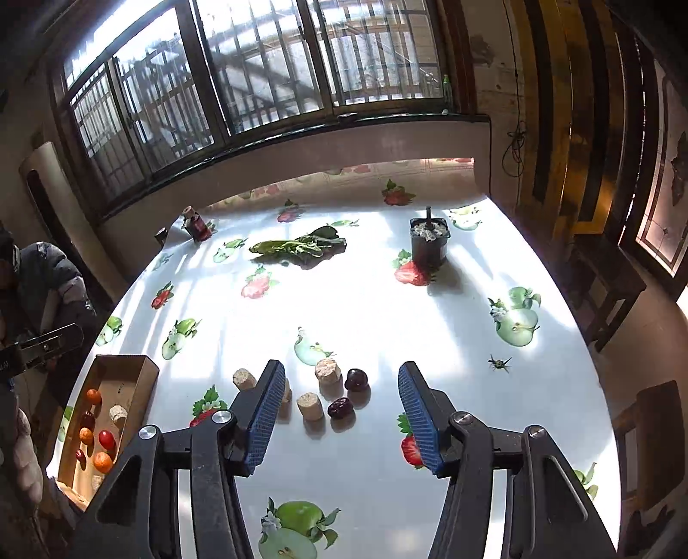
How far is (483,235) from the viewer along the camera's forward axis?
412mm

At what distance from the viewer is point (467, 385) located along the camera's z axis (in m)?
0.253

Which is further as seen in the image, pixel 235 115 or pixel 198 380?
pixel 235 115

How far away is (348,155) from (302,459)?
121.7 cm

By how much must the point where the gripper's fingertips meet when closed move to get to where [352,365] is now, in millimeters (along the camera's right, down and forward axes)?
(14, 45, 177)

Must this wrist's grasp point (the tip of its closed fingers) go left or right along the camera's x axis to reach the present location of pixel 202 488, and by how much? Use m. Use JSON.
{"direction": "left", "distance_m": 0.035}

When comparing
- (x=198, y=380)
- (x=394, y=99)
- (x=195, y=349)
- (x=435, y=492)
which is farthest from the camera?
(x=394, y=99)

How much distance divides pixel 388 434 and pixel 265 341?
20.9 centimetres

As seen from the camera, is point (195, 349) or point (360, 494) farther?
point (195, 349)

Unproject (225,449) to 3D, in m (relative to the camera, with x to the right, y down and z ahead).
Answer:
(-0.035, 0.047, 0.066)

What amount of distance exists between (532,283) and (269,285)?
0.414 meters

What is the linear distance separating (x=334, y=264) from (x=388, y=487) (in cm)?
34.8

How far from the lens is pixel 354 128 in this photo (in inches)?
40.36

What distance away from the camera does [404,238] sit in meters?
0.464

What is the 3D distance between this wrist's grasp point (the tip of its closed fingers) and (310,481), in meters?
0.174

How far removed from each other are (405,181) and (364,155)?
0.672 meters

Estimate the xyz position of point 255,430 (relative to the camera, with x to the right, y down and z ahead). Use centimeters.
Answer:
(-2.8, 4.4, 7.6)

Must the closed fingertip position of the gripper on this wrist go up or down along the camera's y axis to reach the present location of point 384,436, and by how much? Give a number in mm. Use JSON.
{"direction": "down", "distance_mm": 104}

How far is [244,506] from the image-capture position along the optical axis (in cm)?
19.9

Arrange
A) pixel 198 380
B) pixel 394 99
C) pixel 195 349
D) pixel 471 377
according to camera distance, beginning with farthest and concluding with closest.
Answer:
pixel 394 99
pixel 195 349
pixel 198 380
pixel 471 377

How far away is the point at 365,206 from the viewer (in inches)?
22.82

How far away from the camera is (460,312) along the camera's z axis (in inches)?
12.78

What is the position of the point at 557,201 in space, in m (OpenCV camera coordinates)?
(0.991, -0.435, 0.838)

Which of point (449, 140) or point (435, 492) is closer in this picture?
point (435, 492)

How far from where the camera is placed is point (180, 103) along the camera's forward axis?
99.8 centimetres

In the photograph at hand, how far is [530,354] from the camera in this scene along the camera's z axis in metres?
0.247

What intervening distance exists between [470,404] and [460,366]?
49 mm
